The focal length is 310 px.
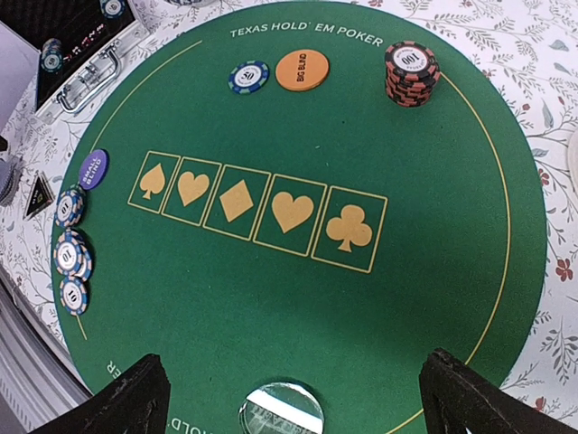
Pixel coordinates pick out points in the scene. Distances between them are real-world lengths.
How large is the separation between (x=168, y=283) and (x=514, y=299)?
26.6 centimetres

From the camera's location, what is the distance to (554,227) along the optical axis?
179mm

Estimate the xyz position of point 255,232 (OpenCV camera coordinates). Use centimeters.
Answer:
(-2.7, 1.3, 22.9)

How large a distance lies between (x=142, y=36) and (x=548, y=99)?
481mm

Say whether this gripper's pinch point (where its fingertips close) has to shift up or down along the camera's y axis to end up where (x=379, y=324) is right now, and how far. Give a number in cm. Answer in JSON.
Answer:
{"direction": "down", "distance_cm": 2.1}

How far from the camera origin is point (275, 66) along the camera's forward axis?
0.27 metres

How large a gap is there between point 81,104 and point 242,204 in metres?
0.30

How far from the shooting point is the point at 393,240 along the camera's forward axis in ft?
0.67

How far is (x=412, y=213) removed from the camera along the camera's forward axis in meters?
0.21

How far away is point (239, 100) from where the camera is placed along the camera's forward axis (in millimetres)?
266

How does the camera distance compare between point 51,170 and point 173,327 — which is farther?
point 51,170

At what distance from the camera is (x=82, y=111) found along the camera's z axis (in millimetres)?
333

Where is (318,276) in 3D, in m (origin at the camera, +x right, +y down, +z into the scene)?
(0.019, 0.042, 0.211)

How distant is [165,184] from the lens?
260mm

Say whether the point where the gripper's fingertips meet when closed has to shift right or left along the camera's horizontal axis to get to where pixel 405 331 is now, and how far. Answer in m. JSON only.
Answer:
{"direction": "right", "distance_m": 0.076}

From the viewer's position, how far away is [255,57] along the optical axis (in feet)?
0.91

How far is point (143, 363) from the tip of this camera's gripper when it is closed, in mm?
50

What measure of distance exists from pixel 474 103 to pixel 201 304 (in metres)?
0.28

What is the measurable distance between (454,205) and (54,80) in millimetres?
563

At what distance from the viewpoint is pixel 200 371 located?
0.21 m

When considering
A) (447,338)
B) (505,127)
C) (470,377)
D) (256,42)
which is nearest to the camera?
(470,377)

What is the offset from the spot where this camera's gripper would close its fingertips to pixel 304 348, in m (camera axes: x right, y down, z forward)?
(0.008, 0.039, 0.106)

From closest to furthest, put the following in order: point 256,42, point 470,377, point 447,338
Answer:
1. point 470,377
2. point 447,338
3. point 256,42

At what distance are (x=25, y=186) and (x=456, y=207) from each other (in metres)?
0.52

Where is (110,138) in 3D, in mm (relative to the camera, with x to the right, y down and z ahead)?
(-201, -85, 296)

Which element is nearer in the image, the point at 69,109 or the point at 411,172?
the point at 411,172

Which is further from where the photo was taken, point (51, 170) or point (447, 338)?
point (51, 170)
